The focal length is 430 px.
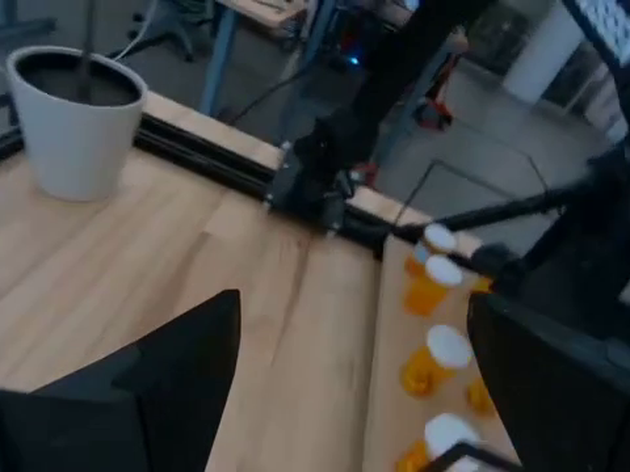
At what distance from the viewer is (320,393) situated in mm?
444

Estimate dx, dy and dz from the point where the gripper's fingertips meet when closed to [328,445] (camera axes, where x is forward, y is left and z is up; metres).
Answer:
(0.295, -0.001, -0.181)

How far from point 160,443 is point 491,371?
0.069m

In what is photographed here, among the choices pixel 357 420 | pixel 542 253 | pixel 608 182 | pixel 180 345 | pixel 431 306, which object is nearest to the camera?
pixel 180 345

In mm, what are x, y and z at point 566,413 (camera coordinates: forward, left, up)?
(70, -43, -30)

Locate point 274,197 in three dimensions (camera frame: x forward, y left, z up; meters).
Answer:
(0.649, 0.061, 0.059)

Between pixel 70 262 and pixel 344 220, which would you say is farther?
pixel 344 220

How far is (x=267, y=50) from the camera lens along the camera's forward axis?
3.881 meters

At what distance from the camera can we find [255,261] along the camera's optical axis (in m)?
0.559

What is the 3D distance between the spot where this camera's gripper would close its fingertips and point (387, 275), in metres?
0.470

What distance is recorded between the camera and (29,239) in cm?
45.3

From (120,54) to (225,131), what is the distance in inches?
100.20

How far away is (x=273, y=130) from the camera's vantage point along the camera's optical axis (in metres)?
2.700

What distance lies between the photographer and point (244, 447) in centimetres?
37.3

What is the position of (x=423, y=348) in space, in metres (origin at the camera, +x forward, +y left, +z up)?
(0.418, -0.107, -0.111)

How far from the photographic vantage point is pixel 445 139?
4174 mm

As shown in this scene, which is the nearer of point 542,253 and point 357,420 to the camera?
point 357,420

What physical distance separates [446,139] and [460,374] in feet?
13.247

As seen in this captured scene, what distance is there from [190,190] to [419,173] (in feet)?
9.572

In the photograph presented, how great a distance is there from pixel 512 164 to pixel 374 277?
4.333 metres

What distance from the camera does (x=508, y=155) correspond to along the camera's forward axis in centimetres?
459.0

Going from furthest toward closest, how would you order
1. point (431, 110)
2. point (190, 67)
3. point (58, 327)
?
point (431, 110)
point (190, 67)
point (58, 327)

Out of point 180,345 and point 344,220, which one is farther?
point 344,220

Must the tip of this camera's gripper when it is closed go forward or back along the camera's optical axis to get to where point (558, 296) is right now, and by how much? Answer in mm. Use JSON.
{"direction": "forward", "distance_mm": 242}

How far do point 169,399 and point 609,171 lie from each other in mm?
646

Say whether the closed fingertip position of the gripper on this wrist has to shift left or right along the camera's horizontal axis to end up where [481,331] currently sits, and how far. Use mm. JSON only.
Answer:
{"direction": "right", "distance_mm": 27}

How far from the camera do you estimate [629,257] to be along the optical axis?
1.069ft
